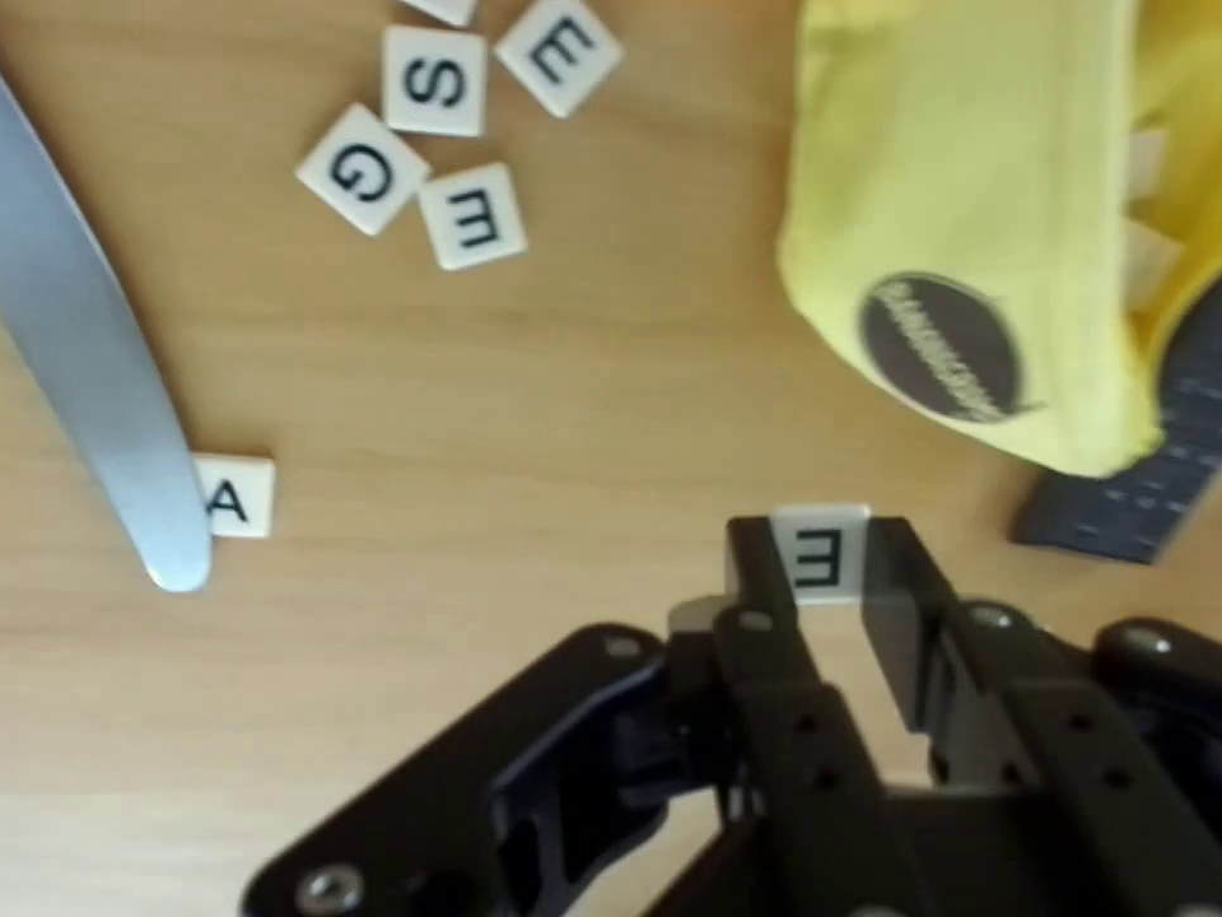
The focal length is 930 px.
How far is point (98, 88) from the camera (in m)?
0.169
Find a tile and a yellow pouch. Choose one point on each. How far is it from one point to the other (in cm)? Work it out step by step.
Tile: at (364, 170), depth ≈ 18.5 cm
Yellow pouch: at (975, 99), depth ≈ 17.3 cm
Offset across the image ≈ 11.7 cm
Depth offset = 18.5 - 17.3 = 1.2 cm
Straight-line distance = √(offset across the image² + depth offset²) = √(11.7² + 1.2²) = 11.8 cm
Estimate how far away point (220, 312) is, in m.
0.193
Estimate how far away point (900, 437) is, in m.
0.254
